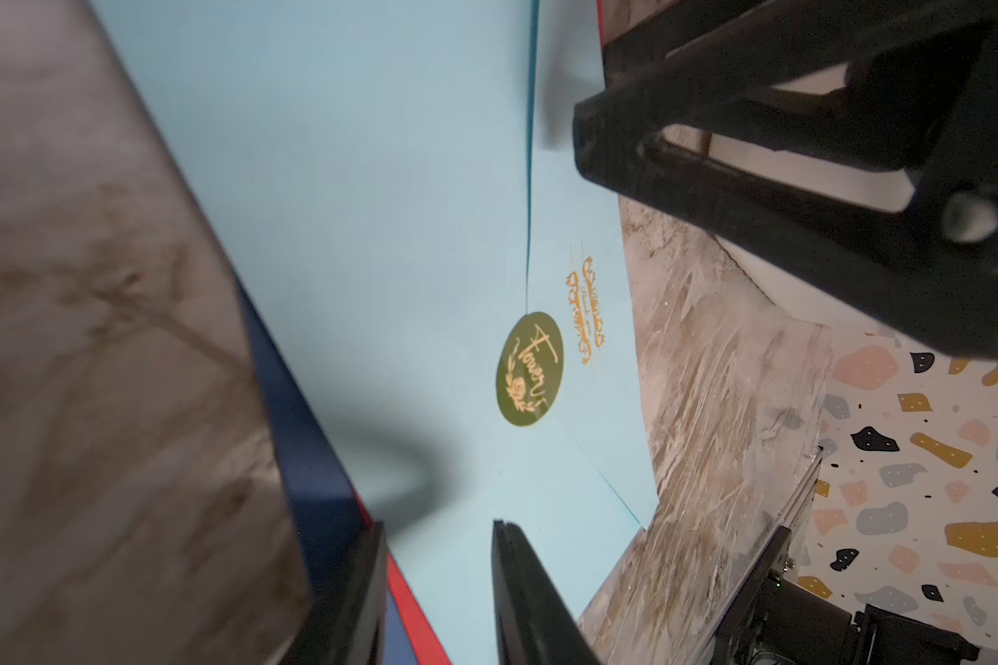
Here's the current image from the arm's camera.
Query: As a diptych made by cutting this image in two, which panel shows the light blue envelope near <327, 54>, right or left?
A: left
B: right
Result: A
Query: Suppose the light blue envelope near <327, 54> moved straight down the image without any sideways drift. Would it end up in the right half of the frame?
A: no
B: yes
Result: A
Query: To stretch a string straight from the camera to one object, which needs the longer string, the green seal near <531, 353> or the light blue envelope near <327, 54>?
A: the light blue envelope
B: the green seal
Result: B
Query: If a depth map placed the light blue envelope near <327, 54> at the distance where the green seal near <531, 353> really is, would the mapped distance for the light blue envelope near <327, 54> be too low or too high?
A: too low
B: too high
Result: B
